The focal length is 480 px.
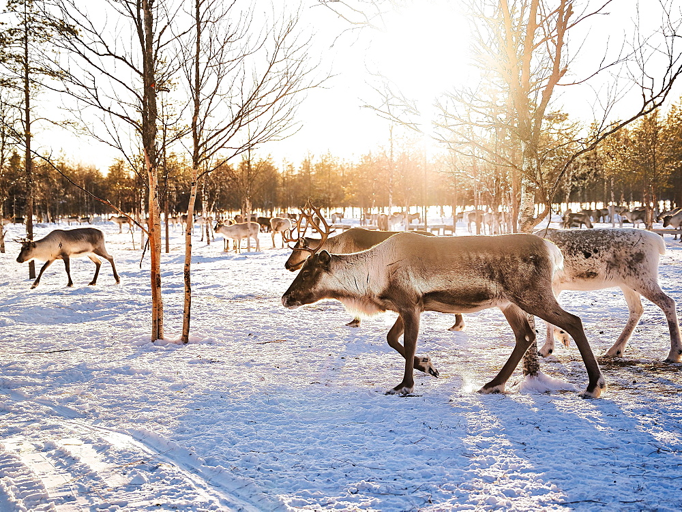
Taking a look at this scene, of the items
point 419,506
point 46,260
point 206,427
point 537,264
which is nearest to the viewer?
point 419,506

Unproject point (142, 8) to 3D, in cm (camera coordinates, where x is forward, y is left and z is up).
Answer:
(654, 270, 336)

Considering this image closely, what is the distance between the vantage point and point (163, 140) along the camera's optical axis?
6.84m

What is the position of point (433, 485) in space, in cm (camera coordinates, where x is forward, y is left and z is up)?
(307, -59, -147)

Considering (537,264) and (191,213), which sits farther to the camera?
(191,213)

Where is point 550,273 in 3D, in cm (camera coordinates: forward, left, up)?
(486, -211, -17)

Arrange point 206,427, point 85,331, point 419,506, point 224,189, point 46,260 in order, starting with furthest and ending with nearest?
point 224,189 → point 46,260 → point 85,331 → point 206,427 → point 419,506

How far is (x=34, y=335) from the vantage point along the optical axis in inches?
297

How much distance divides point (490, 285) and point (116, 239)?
3521 cm

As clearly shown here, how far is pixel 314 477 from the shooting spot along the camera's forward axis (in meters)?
3.21

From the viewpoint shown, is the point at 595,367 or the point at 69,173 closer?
the point at 595,367

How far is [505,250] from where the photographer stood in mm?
4883

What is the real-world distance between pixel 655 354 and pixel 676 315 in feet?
2.03

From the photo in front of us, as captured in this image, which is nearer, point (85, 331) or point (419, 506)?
point (419, 506)

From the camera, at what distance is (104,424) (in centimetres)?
420

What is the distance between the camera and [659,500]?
110 inches

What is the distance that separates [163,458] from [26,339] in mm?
5134

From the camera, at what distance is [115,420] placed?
14.1ft

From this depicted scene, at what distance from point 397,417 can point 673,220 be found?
29873mm

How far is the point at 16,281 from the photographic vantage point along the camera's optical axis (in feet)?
46.0

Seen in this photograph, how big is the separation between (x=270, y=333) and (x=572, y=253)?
453 centimetres

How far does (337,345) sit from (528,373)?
268 centimetres

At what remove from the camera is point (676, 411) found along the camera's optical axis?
4.11 m
